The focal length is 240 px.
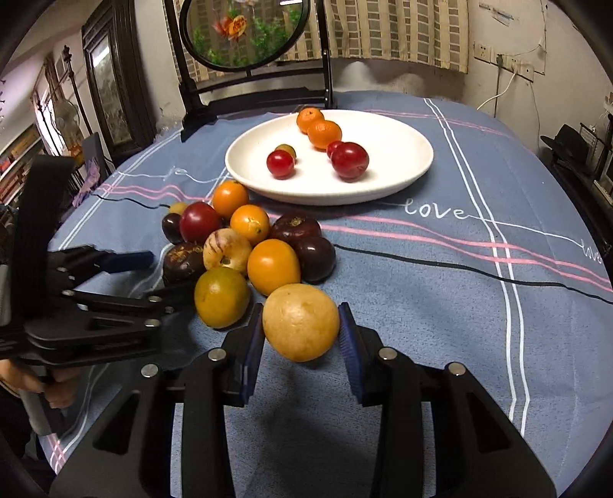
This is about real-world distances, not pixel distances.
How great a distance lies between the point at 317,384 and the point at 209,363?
76mm

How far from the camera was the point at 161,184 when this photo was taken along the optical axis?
31.2 centimetres

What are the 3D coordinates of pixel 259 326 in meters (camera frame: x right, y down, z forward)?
(-0.020, 0.034, 0.100)

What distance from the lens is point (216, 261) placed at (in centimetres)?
16.2

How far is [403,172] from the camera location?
0.24 m

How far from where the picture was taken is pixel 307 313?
0.328 ft

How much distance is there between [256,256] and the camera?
0.507ft

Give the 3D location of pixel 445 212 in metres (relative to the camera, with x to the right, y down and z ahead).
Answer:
(0.134, -0.035, 0.192)

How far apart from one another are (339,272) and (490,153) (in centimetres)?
31.8

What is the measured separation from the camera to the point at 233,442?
0.317ft

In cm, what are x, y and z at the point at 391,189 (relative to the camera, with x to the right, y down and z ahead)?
(7.5, -5.2, 18.8)

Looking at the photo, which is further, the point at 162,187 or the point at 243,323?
the point at 162,187

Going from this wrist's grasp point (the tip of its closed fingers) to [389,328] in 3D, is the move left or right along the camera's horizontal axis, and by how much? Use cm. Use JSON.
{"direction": "right", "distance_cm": 5.3}

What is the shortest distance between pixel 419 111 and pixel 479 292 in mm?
405

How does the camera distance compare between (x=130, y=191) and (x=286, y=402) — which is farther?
(x=130, y=191)

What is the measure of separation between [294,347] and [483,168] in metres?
0.32

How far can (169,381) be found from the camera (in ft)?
0.20

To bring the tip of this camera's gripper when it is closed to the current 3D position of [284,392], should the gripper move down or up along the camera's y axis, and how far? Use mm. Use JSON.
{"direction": "down", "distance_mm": 46}

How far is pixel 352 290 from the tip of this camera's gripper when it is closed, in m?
0.05

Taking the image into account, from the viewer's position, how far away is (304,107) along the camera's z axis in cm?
47.9

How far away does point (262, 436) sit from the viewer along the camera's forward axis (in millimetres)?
100

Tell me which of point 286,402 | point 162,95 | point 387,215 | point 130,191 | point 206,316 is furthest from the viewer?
point 162,95

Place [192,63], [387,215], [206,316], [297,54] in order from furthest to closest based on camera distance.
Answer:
[192,63] → [297,54] → [387,215] → [206,316]

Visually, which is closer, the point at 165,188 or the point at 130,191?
the point at 165,188

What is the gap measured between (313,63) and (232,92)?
50.9cm

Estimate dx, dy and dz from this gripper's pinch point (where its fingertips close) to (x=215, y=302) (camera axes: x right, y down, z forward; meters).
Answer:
(-0.055, -0.004, 0.006)

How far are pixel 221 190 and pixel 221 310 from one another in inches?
5.00
